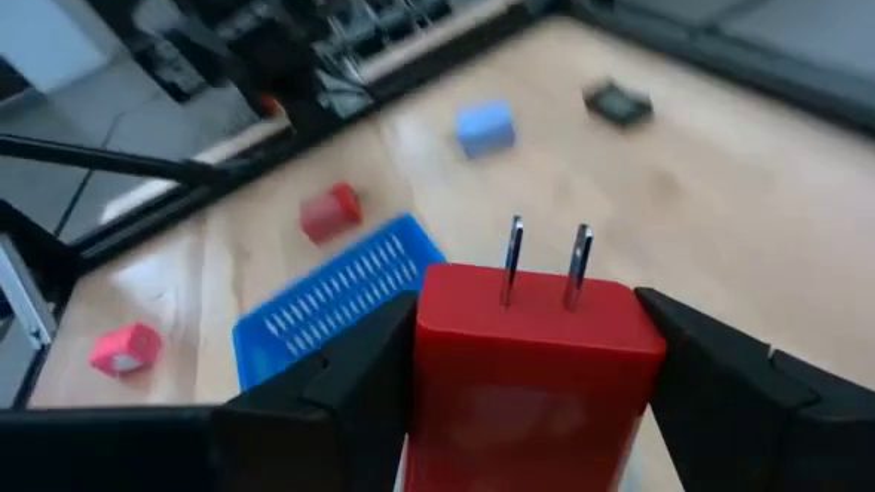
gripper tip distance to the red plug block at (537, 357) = 2.7 cm.
